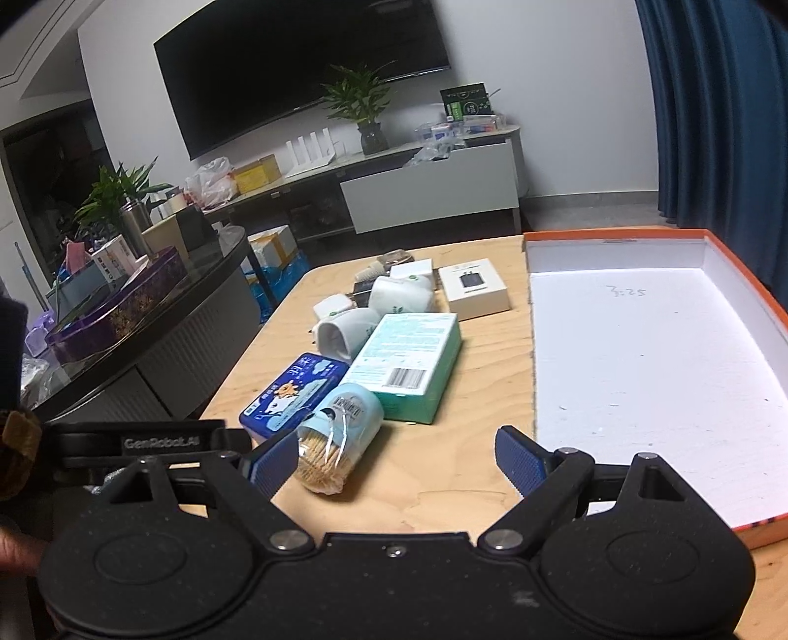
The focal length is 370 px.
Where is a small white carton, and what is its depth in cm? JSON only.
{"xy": [473, 288], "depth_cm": 33.7}
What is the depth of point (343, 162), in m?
1.295
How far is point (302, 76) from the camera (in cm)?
121.7
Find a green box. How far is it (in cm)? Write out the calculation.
Position in the image: (413, 359)
Edges: (365, 345), (450, 377)
Span in pixels = √((450 - 365)² + (377 - 345)²) = 91 px
Real span ≈ 7.2 cm
Distance from the camera = focal length × real span / span in pixels = 370 × 7.2 / 91 = 29.3 cm
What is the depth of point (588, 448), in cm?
19.6
